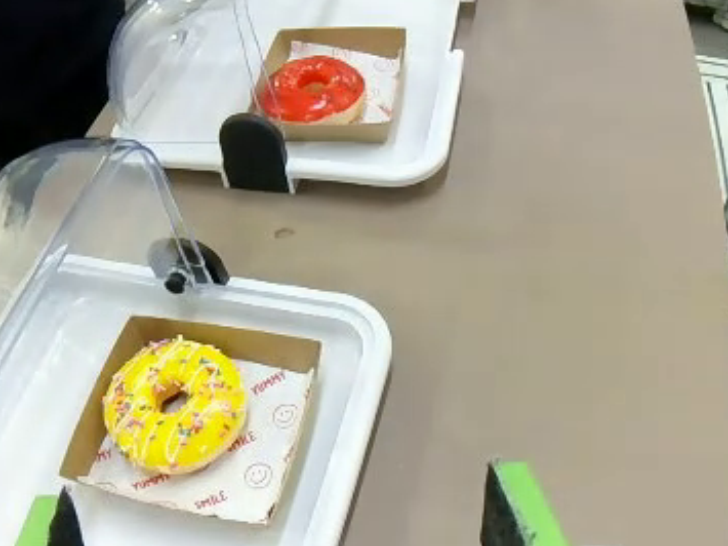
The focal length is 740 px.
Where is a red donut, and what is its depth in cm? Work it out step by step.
Position in the image: (316, 91)
Endpoints: (271, 89), (364, 89)
Span in pixels = 364 − 271 = 93 px
Real span ≈ 8.2 cm
Distance from the camera = focal length × real span ÷ span in pixels = 740 × 8.2 ÷ 93 = 65.2 cm
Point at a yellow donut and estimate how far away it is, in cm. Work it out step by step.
Position in the image: (171, 442)
Endpoints: (126, 456), (224, 358)
Span in pixels = √((224 − 126)² + (456 − 358)²) = 139 px
Real span ≈ 9.0 cm
Distance from the camera = focal length × real span ÷ span in pixels = 740 × 9.0 ÷ 139 = 47.9 cm
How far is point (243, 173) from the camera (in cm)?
61.4
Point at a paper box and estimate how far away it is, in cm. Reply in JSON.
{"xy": [238, 487], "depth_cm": 45.1}
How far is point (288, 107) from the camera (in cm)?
63.2
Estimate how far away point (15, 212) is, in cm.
39.6
